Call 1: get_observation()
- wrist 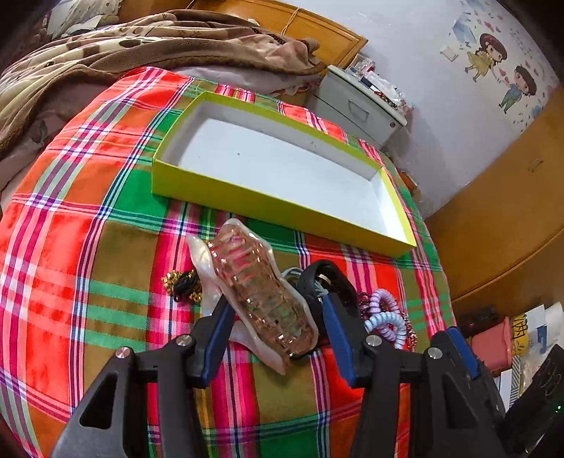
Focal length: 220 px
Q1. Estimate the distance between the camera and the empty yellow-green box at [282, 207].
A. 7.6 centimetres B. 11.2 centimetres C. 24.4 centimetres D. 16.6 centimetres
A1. D

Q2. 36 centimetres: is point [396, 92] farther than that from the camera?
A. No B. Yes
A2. B

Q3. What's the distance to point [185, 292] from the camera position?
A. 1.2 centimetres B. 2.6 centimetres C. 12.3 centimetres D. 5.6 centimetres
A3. C

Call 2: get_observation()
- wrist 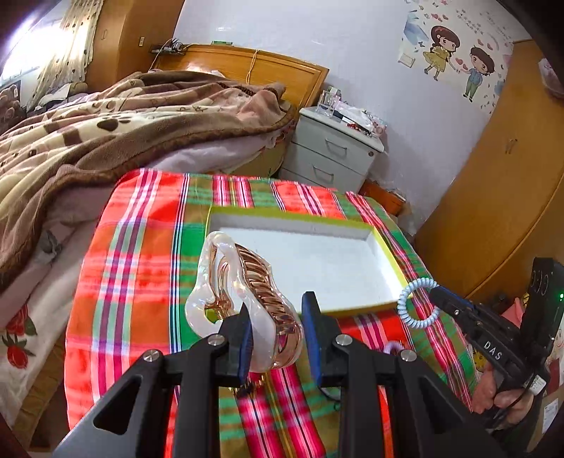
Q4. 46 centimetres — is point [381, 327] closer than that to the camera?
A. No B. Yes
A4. B

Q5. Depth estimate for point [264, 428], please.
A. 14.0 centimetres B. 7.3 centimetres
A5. A

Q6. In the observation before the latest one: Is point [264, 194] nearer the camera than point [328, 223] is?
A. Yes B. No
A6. A

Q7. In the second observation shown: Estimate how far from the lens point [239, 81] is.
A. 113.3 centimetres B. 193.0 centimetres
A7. A

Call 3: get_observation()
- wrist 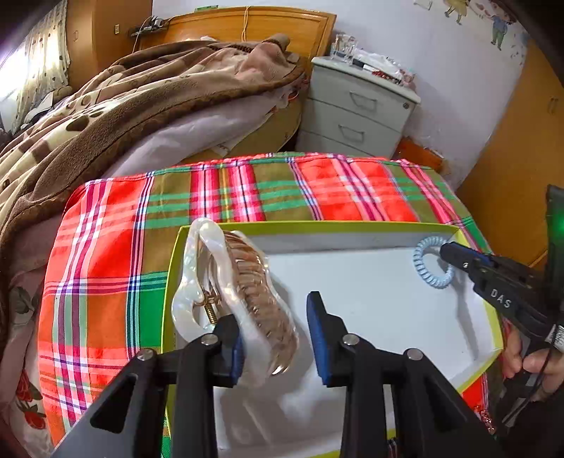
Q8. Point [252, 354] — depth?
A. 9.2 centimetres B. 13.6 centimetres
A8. A

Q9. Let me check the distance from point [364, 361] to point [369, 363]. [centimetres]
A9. 0.2 centimetres

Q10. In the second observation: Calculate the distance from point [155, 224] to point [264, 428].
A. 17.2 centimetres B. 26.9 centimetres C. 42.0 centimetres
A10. B

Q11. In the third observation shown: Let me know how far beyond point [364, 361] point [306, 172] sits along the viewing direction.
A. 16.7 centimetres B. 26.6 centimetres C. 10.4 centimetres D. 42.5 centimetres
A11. A

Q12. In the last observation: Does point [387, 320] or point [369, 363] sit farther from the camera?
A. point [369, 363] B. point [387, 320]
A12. B

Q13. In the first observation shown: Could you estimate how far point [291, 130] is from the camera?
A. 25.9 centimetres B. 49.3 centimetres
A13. A

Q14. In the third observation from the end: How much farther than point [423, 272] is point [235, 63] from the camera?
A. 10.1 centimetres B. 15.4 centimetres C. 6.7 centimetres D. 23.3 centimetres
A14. B

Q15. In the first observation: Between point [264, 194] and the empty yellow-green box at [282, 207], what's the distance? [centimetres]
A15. 2.1 centimetres

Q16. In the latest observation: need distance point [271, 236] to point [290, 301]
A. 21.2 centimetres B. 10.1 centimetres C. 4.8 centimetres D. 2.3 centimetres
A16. C

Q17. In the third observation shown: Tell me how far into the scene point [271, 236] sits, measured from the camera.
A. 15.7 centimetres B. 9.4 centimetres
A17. A

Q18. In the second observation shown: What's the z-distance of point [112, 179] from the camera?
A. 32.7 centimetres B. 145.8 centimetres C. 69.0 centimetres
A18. A

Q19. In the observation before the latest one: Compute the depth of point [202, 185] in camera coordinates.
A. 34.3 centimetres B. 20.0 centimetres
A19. A

